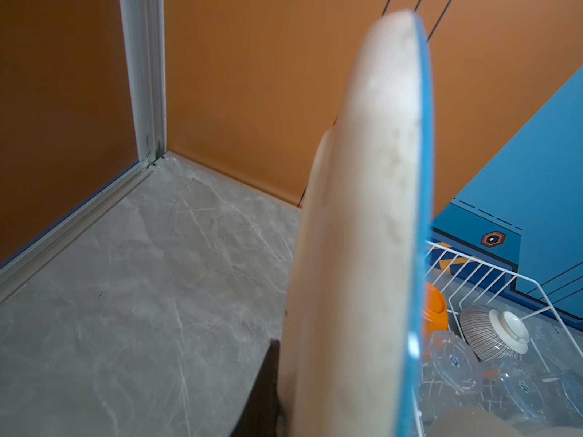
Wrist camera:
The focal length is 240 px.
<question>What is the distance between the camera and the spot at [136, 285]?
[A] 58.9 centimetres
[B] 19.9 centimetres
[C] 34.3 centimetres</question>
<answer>[C] 34.3 centimetres</answer>
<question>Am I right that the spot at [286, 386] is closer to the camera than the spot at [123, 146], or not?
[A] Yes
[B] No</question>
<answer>[A] Yes</answer>
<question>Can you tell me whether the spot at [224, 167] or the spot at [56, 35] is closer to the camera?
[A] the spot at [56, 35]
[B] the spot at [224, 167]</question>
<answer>[A] the spot at [56, 35]</answer>
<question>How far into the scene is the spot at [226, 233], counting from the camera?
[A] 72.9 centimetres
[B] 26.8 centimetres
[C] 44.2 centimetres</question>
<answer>[C] 44.2 centimetres</answer>
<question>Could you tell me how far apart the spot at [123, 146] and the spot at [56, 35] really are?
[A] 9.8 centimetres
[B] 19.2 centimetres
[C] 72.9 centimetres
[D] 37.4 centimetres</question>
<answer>[B] 19.2 centimetres</answer>
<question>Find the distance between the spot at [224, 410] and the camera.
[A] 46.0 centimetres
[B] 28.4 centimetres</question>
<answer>[B] 28.4 centimetres</answer>
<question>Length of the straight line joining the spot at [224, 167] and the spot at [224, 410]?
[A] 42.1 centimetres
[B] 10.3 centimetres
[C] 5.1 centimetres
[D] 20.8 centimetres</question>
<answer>[A] 42.1 centimetres</answer>
